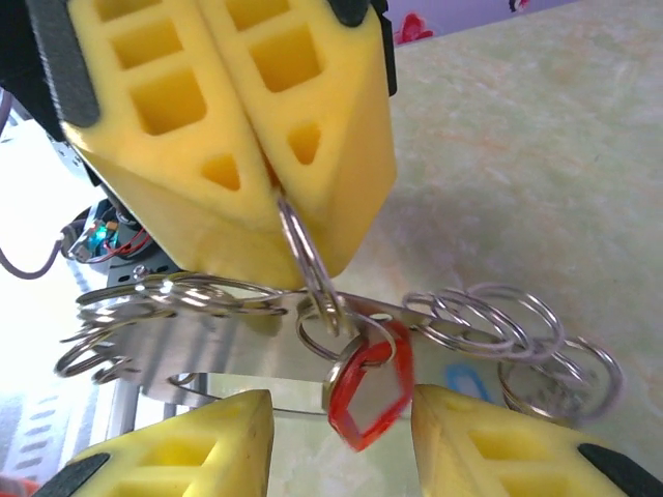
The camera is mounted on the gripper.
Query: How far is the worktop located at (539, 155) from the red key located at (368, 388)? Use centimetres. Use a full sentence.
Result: The 3D distance between the worktop located at (539, 155) and the red key located at (368, 388) comes to 36.0 cm.
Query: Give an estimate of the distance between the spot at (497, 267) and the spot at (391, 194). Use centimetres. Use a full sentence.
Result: The Euclidean distance from the spot at (497, 267) to the spot at (391, 194) measures 11.9 cm.
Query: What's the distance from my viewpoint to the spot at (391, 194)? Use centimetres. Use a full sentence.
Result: The spot at (391, 194) appears at a camera distance of 37.5 cm.
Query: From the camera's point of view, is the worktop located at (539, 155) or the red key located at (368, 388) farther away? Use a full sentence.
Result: Checking the red key located at (368, 388) against the worktop located at (539, 155), the farther from the camera turns out to be the worktop.
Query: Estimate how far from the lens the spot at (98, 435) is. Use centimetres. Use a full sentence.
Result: The estimated depth of the spot at (98, 435) from the camera is 27.0 cm.
